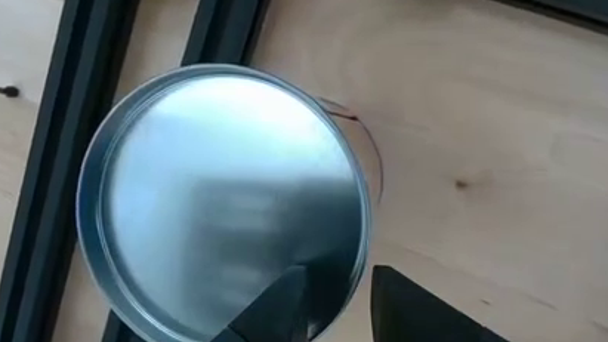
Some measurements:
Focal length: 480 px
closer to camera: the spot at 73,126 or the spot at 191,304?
the spot at 191,304
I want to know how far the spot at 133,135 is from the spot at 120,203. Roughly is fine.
~18mm
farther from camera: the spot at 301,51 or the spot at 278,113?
the spot at 301,51
